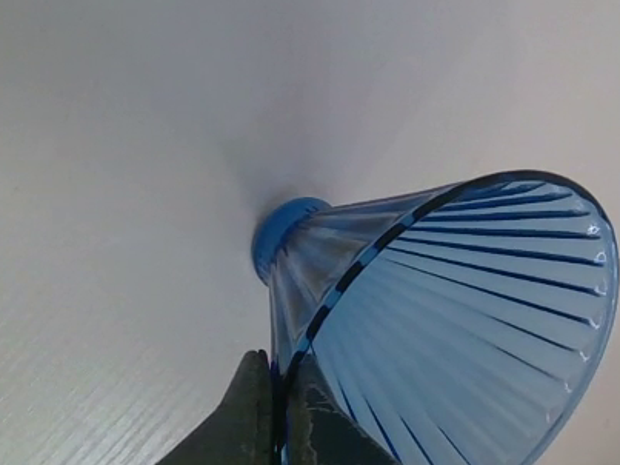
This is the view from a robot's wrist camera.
(1) Of the blue dripper at 450,331 and point 22,216, which sits deeper in the scene?
[1] point 22,216 [2] the blue dripper at 450,331
Solution: [2] the blue dripper at 450,331
(2) i need the depth for point 468,325
[1] 17.7 cm [2] 38.1 cm
Solution: [1] 17.7 cm
(3) Measure how far the blue dripper at 450,331 and point 50,142 are from each other.
[1] 6.8 cm [2] 11.1 cm
Solution: [2] 11.1 cm
(4) How much greater is the camera distance to point 571,19 than to point 410,388?
[1] 12.4 cm [2] 6.2 cm [3] 8.8 cm [4] 17.6 cm
Solution: [3] 8.8 cm
(5) What's the depth of point 551,327 in this frame?
[1] 26.7 cm [2] 42.3 cm [3] 16.8 cm [4] 66.9 cm
Solution: [3] 16.8 cm
